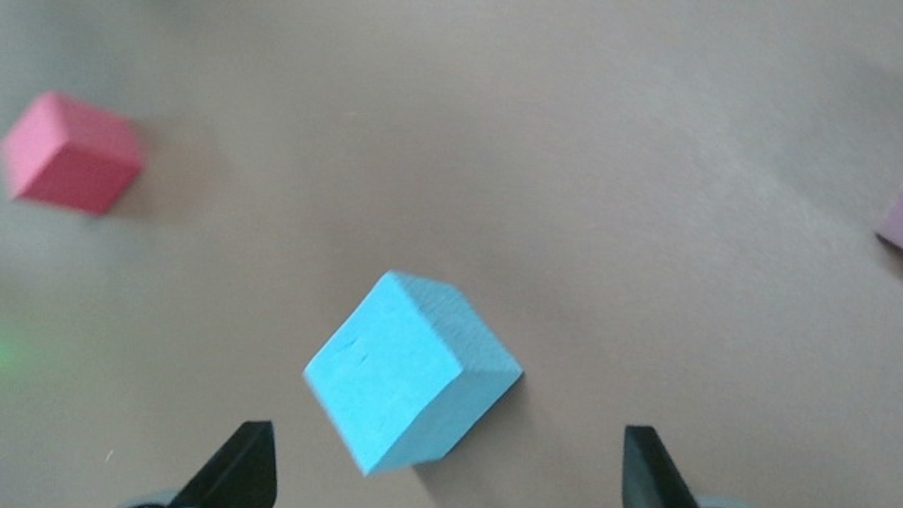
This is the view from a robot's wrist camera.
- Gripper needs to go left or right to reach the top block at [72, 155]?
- The top block at [72, 155]? left.
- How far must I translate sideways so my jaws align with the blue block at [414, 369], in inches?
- Roughly 0.8 in left for the blue block at [414, 369].
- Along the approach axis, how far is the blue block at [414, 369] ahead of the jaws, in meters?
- The blue block at [414, 369]: 0.078 m.
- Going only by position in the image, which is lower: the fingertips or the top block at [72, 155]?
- The fingertips are lower in the image.
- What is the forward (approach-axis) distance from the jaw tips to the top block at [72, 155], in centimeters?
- 26.4 cm.
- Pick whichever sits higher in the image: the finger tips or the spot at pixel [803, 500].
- In the image, the finger tips appear higher than the spot at pixel [803, 500].
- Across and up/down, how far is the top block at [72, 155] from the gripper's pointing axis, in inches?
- The in-plane displacement from the gripper axis to the top block at [72, 155] amounts to 11.2 in left and 3.1 in up.
